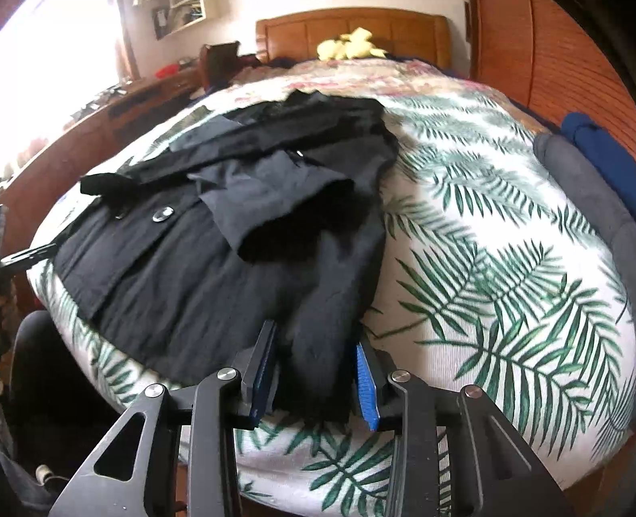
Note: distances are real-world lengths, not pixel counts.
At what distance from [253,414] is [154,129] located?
1.105 m

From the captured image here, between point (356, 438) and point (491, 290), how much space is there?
135mm

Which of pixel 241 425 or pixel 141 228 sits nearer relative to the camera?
pixel 241 425

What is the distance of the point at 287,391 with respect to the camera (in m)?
0.103

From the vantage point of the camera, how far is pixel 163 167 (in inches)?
11.87

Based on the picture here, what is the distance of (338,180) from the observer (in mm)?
184

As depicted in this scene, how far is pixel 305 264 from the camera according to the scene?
16.0 centimetres

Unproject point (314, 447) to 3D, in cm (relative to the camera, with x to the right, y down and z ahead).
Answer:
(-0.1, 9.8, 10.1)

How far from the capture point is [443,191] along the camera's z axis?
24.1cm

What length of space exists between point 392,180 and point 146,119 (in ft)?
5.388

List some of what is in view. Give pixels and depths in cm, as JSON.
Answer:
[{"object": "palm-leaf cover", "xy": [500, 259], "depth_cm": 16.3}]

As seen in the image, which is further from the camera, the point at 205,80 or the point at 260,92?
the point at 205,80

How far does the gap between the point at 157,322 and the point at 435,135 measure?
448 mm

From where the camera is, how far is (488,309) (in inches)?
5.39

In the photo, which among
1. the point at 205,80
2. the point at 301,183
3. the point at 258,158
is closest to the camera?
the point at 301,183

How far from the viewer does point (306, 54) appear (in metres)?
1.346

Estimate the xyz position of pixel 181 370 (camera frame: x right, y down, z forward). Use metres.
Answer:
(-0.082, 0.067, 0.121)

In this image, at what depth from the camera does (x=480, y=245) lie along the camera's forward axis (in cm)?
17.9
